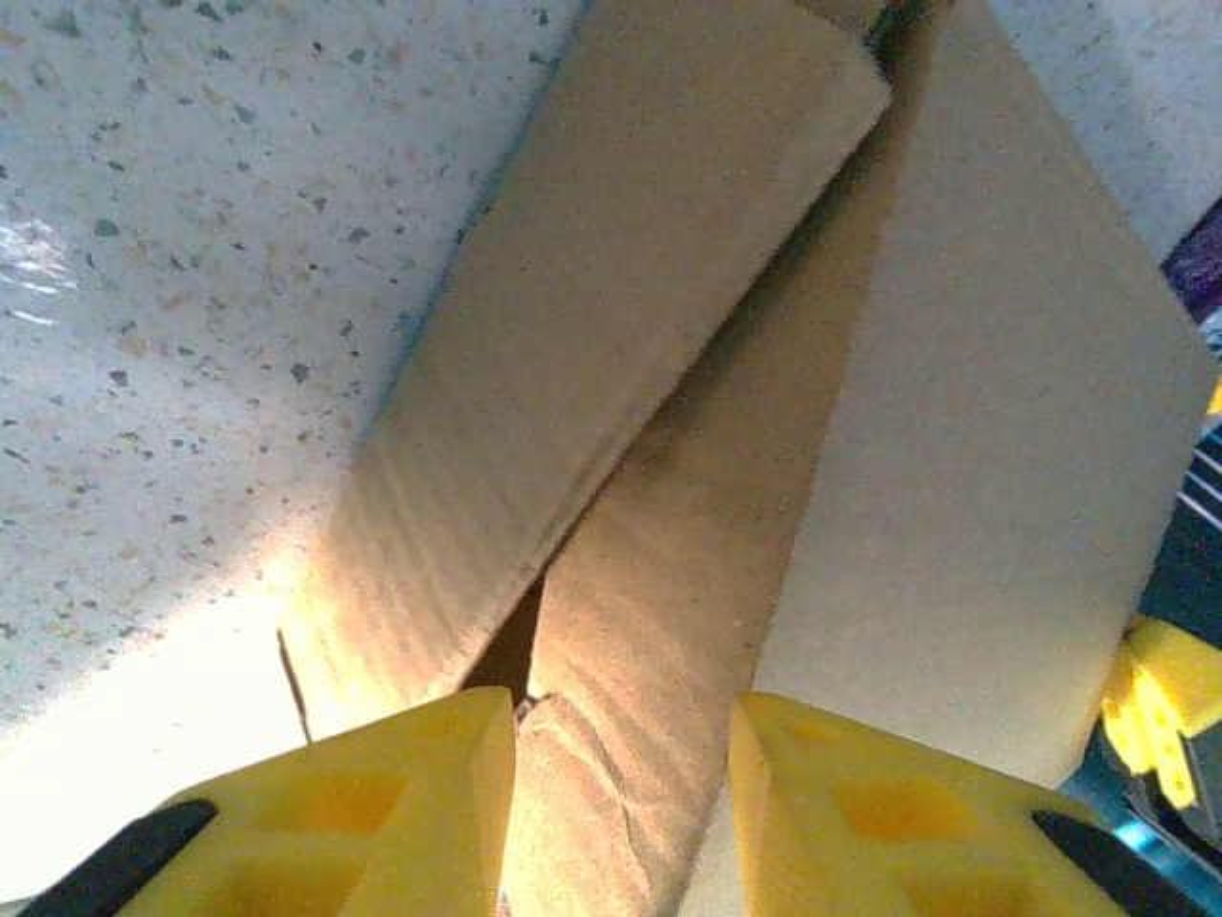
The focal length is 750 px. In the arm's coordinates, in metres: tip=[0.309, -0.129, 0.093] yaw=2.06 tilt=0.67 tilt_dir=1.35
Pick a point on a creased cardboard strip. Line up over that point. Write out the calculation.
Creased cardboard strip: at (650, 633)
Where the gripper would land: (491, 514)
Offset right in the image ~ 0.013 m
Offset up in the image ~ -0.010 m
Image right, in the arm's axes = (cos(yaw), sin(yaw)) = (cos(2.06), sin(2.06)) = (-0.470, 0.883)
Image up, in the arm's axes = (-sin(yaw), cos(yaw)) = (-0.883, -0.470)
Move = offset right * image right + offset up * image up = 0.013 * (-0.470, 0.883) + (-0.010) * (-0.883, -0.470) = (0.003, 0.016) m
New position = tip + move = (0.309, -0.129) + (0.003, 0.016) = (0.312, -0.113) m
Distance to move = sqrt(0.003**2 + 0.016**2) = 0.016 m
Already lined up (within 0.02 m)? 0.016 < 0.02, so yes
